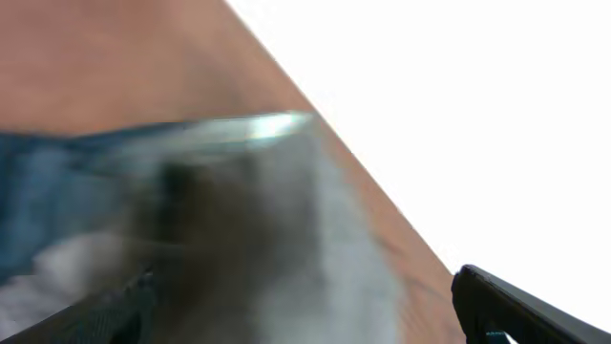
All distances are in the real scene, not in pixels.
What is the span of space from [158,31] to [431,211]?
475 mm

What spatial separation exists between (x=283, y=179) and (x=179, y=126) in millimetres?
146

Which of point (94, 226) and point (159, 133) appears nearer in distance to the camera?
point (94, 226)

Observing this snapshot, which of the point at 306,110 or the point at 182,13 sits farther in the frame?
the point at 306,110

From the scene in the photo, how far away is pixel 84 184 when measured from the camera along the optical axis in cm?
26.4

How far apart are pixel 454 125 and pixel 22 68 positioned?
0.481m

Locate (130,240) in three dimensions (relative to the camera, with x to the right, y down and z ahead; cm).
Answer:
(-15.7, 5.9, 27.1)

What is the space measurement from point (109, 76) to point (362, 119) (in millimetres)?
332

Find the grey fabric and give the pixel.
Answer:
[285, 238]

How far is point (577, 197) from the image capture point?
392mm

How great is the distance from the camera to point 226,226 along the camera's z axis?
1.108 ft

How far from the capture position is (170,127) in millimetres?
335

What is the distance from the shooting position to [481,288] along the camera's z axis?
0.081 meters

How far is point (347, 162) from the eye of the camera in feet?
1.688

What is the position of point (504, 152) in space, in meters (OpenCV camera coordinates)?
(0.257, -0.027, 0.403)

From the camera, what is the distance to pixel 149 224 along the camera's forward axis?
0.287 m

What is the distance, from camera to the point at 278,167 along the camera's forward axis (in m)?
0.420

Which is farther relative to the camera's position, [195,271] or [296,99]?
[296,99]
